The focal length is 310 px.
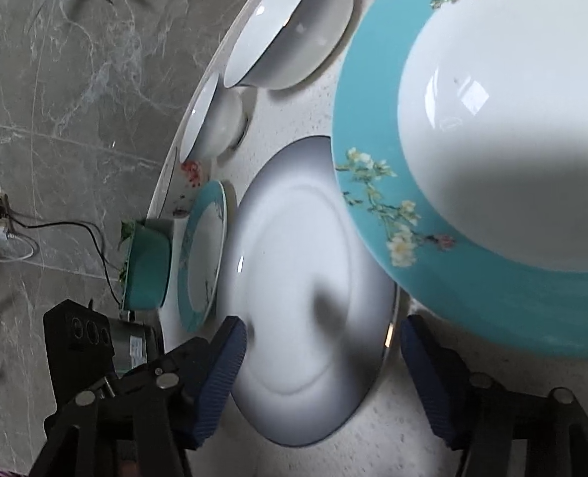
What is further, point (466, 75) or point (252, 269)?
point (252, 269)

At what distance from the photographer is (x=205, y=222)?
38.9 cm

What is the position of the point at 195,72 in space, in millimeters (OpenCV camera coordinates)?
(-158, -259, 408)

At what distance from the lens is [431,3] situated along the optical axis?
5.00 inches

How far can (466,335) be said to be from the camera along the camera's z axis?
0.339ft

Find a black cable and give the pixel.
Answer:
(72, 222)

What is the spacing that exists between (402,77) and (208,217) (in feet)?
0.988

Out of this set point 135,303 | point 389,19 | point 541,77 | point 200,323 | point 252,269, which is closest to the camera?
point 541,77

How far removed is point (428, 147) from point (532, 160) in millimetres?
50

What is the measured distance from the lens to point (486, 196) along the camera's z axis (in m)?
0.101

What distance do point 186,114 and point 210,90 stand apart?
0.123 meters

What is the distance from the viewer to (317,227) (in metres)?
0.198

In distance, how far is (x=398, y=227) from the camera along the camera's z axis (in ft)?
0.354

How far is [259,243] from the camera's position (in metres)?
0.256

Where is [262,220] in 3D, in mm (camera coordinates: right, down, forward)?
(-26, -15, 254)

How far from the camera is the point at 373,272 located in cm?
14.3

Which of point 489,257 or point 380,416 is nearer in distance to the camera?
point 489,257

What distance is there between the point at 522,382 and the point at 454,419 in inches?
1.85
